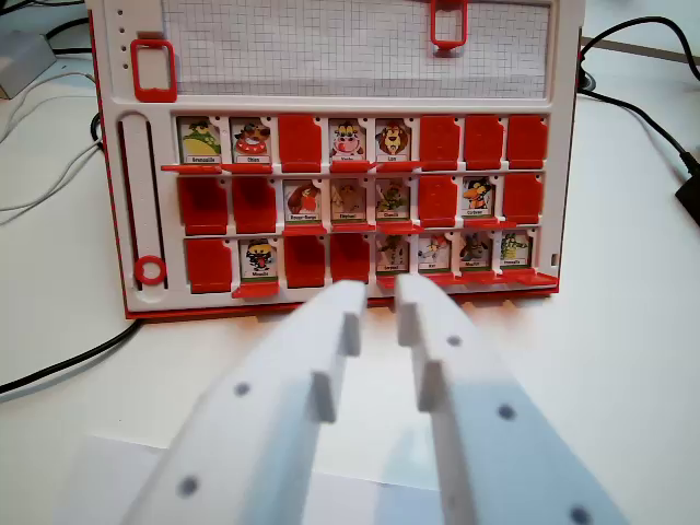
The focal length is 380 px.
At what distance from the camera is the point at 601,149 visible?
394mm

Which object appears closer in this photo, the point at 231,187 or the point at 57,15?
the point at 231,187

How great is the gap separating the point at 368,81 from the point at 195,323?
0.199 meters

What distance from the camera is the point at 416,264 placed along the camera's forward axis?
10.74 inches

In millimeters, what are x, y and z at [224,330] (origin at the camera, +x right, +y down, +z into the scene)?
(-88, 54, 258)

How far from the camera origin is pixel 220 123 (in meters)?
0.236

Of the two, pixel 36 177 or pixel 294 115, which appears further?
pixel 36 177

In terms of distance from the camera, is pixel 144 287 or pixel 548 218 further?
pixel 548 218

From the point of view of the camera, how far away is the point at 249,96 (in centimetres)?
23.8

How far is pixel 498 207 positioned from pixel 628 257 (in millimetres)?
143

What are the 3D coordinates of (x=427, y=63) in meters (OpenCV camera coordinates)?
(0.047, -0.122, 0.247)

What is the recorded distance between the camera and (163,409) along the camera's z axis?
0.743ft

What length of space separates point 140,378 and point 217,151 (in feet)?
0.492

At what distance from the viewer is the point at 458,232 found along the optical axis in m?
0.272

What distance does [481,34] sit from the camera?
0.810ft

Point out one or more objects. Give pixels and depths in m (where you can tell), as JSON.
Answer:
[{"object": "black cable", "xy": [645, 116]}, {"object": "grid panel", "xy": [350, 49], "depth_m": 0.240}, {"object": "red ring", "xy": [150, 271]}]

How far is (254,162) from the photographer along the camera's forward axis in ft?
0.802

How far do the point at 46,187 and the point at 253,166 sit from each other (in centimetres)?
21.2
